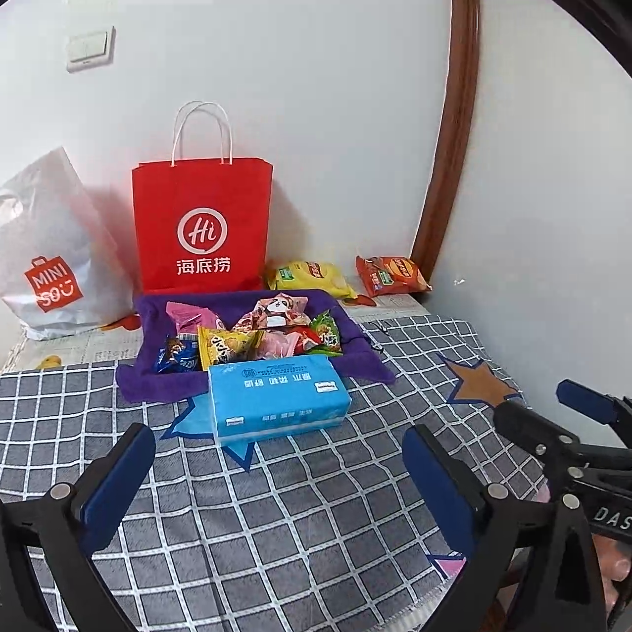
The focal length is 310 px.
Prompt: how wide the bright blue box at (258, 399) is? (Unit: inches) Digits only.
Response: 3.6

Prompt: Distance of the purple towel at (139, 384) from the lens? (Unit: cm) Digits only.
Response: 35.4

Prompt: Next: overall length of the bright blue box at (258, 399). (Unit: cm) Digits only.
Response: 15.4

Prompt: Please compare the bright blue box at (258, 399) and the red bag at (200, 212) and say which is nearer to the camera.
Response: bright blue box

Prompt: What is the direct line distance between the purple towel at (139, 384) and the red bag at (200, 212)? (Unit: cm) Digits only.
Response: 28.9

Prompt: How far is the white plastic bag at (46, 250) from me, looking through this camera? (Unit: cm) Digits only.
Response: 35.3

